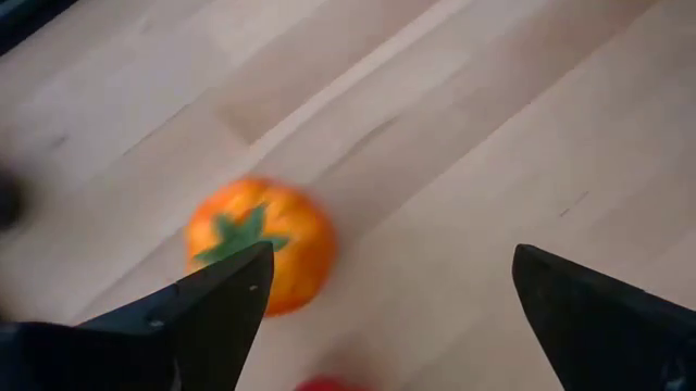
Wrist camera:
Estimate depth: the point at 622,235. [mm] Digits only.
Answer:
245
300 mm: is the point at 475,84 farther than that from the camera? Reply YES or NO.
Answer:
NO
What's the depth to the point at 266,126 in mm? Digits only.
Answer:
233
What depth does the camera see the point at 121,239 at in mm? Digits only.
Answer:
227
Is the point at 37,279 in excess of 100 mm from the lens? Reply YES or NO.
Answer:
YES
